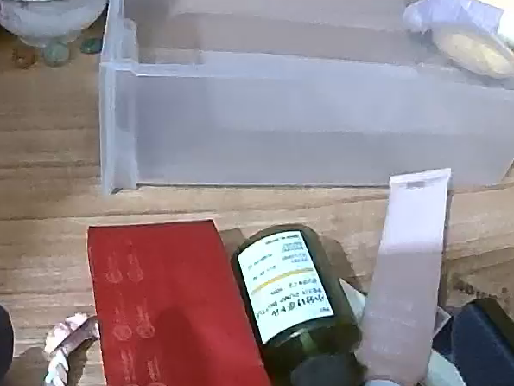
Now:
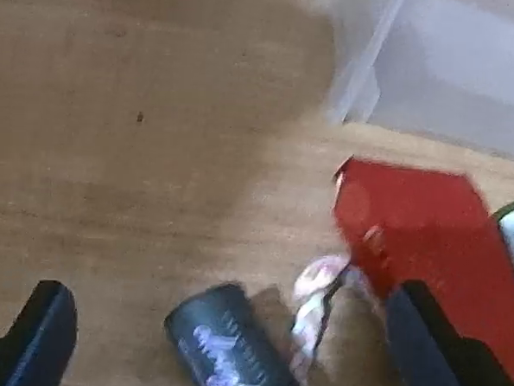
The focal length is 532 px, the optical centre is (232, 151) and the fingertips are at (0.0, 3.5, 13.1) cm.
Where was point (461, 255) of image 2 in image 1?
[187, 298]
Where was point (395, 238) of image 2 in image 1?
[114, 293]
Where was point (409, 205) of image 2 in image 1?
[135, 260]
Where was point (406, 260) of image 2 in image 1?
[123, 311]
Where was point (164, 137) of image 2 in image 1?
out of view
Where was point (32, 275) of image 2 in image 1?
out of view
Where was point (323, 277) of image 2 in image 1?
[60, 334]
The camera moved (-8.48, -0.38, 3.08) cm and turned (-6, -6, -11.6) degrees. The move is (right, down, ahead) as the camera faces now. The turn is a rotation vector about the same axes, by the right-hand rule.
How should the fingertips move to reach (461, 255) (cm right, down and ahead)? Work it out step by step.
Match in image 1: (187, 298)
Lens distortion: too large to triangulate
Estimated depth ~ 16.4 cm
Right of the camera ~ 7.7 cm
Down from the camera ~ 3.5 cm
Offset = (right, down, depth) - fingertips = (7.7, 3.5, 16.4) - (0.0, 3.5, 13.1) = (7.7, 0.0, 3.3) cm
Is that point where the fingertips would close? no
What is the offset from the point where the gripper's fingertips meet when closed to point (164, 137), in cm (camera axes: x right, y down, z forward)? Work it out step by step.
Match in image 1: out of view, so can't triangulate
Estimated depth ~ 21.3 cm
Right of the camera = (x - centre x) * depth / focal length = (164 - 232) * 21.3 / 532 = -2.7 cm
Down from the camera = (y - centre y) * depth / focal length = (137 - 151) * 21.3 / 532 = -0.6 cm
Offset = (right, down, depth) - fingertips = (-2.7, -0.6, 21.3) - (0.0, 3.5, 13.1) = (-2.7, -4.1, 8.2) cm
Is that point where the fingertips would close? no
